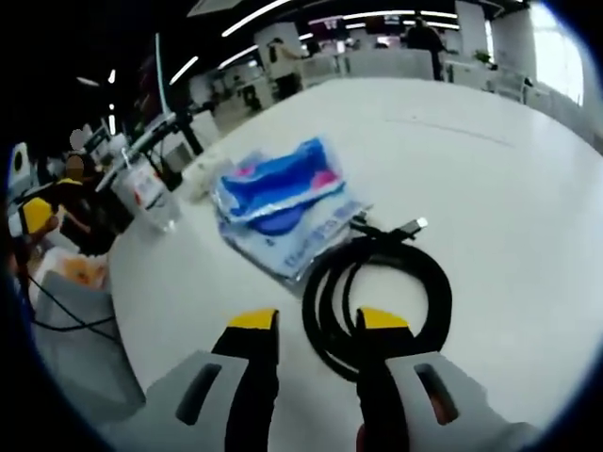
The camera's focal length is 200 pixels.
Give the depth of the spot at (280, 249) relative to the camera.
About 17.5 centimetres.
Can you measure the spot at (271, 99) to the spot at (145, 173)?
About 398.9 centimetres.
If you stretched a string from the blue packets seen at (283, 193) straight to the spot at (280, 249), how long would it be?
About 6.8 centimetres.
